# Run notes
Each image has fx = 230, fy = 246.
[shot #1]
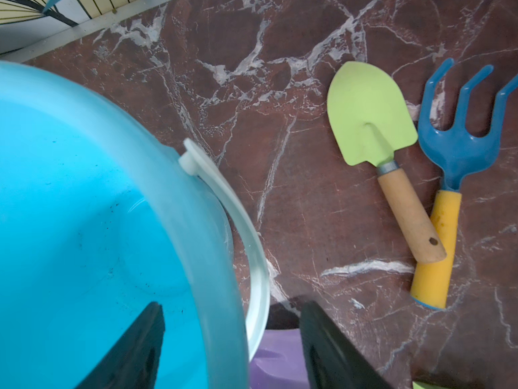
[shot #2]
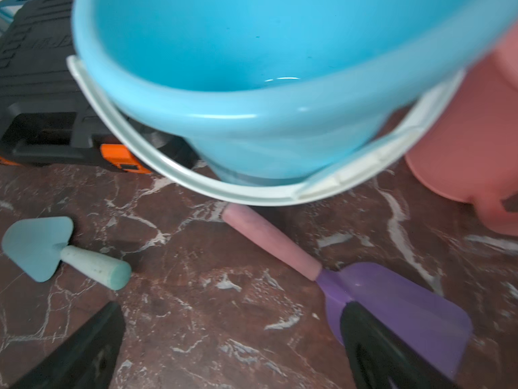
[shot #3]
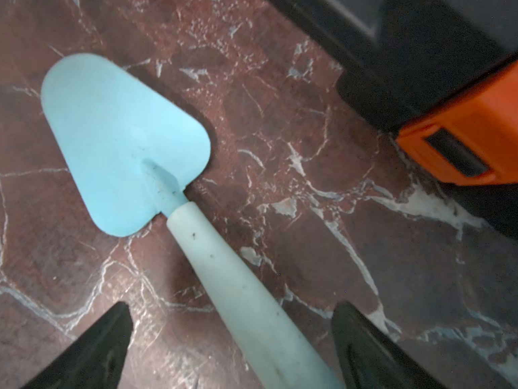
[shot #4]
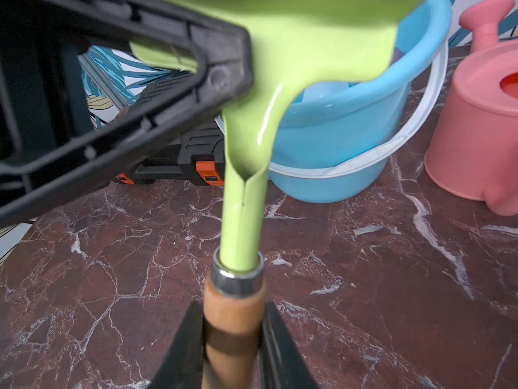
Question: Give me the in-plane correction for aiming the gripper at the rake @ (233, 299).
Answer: Correction is 0.000 m to the right and 0.027 m up.

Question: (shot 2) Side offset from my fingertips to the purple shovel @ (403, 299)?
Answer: That's 0.136 m to the right.

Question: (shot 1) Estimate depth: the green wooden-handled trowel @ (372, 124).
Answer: The camera is 0.230 m from the green wooden-handled trowel @ (372, 124).

